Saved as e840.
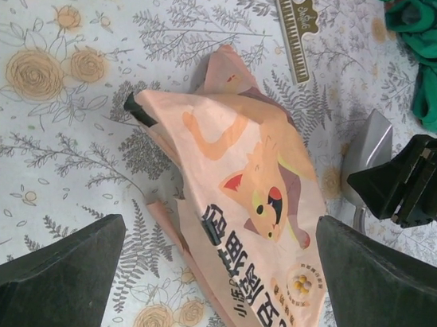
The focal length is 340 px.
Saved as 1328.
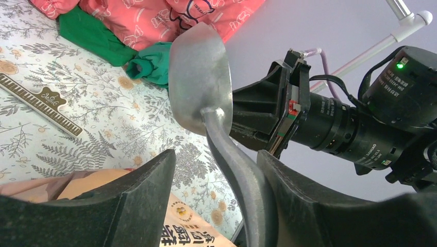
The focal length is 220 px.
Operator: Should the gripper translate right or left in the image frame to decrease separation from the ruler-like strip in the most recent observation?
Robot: left
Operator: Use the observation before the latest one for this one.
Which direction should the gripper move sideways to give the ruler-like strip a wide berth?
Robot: left
